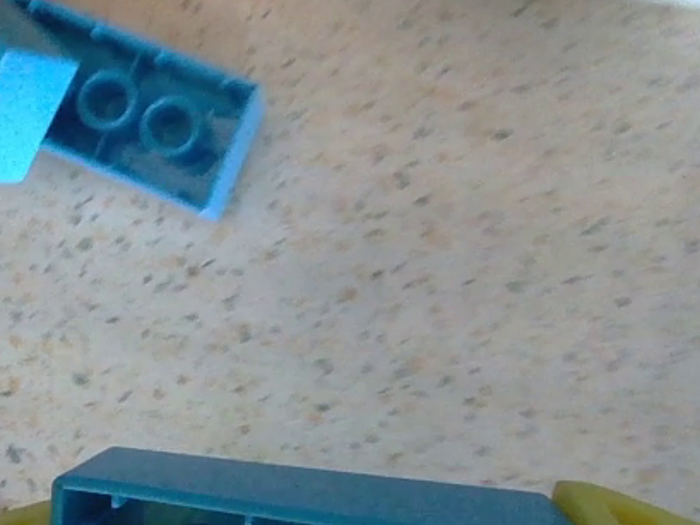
- When you look at this photo, can you tell me which of the two, pixel (29,14) or pixel (137,283), is positioned farther away from the camera that took it? Reply in plain English.
- In this photo, of pixel (29,14) and pixel (137,283), the more distant one is pixel (137,283).
- Tell me if pixel (11,53) is nearer to the camera than 9 in. (Y/N)
- Y
- In this photo, does pixel (668,341) lie less than 5 in from the point the shot was taken from? (Y/N)
- N
- what is distance of pixel (231,279) to the camera
Reply in plain English.
- Seen from the camera, pixel (231,279) lies at a depth of 6.8 in.
- Report the depth value at pixel (396,341). Reply in plain English.
- In this image, the depth of pixel (396,341) is roughly 6.8 in.
- Does pixel (40,460) sit beyond the 15 in mark from the camera? (Y/N)
- N
